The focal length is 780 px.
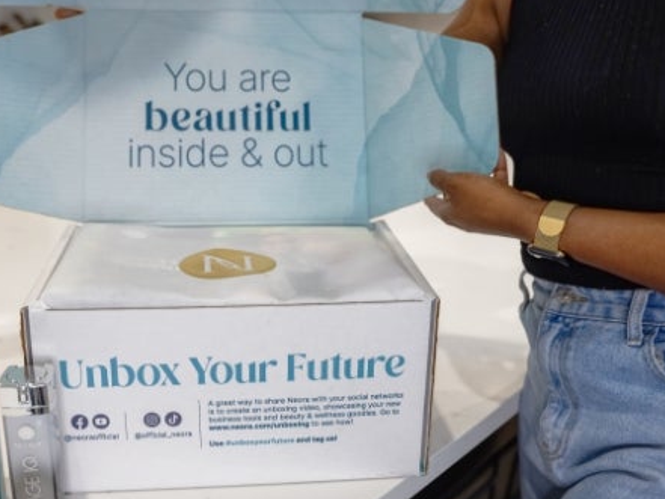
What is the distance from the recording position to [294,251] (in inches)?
28.0

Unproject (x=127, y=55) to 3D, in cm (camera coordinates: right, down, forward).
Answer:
(-19, -18, 71)

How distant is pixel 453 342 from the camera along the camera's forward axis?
1024mm

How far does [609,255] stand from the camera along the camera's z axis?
690 millimetres

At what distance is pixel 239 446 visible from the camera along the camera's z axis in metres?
0.68

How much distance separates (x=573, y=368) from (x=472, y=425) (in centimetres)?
13

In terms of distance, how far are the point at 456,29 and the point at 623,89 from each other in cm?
35

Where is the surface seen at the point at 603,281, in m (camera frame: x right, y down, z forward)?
(0.27, 0.03, 0.77)

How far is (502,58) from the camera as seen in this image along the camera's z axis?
971mm

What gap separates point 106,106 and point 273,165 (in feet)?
0.54

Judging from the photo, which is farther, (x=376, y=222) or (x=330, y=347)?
(x=376, y=222)

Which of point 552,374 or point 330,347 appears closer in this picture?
point 330,347

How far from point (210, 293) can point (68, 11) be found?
314mm

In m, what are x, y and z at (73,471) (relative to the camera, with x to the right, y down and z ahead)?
(-0.23, 0.19, 0.67)

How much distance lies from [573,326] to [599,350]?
0.04 m

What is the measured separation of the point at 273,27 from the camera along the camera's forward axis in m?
0.73

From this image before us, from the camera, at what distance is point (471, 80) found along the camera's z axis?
746 mm

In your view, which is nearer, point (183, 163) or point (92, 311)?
point (92, 311)

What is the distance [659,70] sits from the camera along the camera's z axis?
718 mm

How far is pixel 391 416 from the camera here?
689 millimetres

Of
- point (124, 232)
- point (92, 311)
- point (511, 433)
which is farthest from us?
point (511, 433)

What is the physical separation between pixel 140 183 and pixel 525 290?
1.50 ft

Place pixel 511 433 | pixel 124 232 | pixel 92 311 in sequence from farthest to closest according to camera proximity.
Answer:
pixel 511 433 > pixel 124 232 > pixel 92 311
